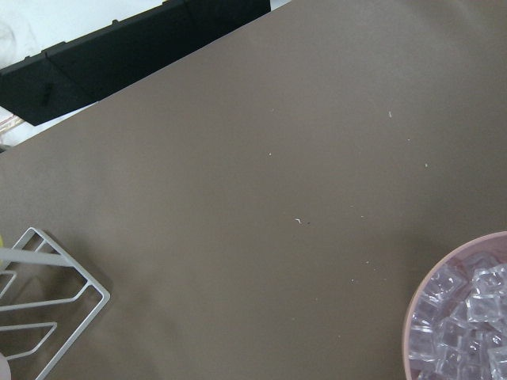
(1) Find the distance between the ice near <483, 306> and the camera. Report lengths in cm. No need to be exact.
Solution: ~32 centimetres
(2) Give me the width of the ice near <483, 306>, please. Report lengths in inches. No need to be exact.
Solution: ~1 inch
